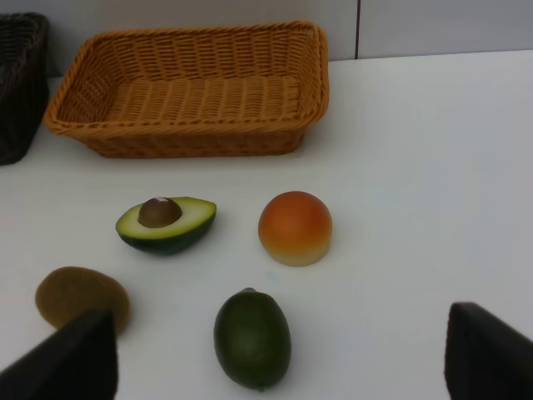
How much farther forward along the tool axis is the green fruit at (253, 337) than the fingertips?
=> 7.4 in
